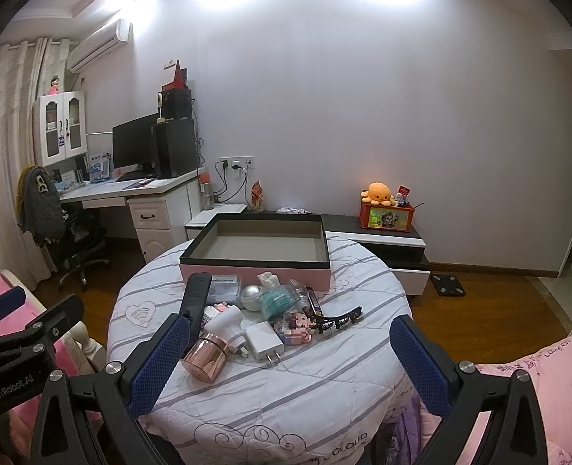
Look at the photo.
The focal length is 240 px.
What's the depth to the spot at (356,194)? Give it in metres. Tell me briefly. The spot at (356,194) sits 1.58 metres from the camera.
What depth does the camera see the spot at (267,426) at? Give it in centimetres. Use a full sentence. Along the camera's viewing axis, the spot at (267,426) is 20 centimetres out.
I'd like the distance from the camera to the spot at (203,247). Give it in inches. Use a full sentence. Looking through the camera, the spot at (203,247) is about 21 inches away.
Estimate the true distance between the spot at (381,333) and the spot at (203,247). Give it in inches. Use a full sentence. The actual distance between the spot at (381,333) and the spot at (203,247) is close to 16 inches.
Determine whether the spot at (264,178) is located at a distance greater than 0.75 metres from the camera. Yes
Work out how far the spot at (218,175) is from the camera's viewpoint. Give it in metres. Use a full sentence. The estimated depth of the spot at (218,175) from the camera is 1.67 metres.
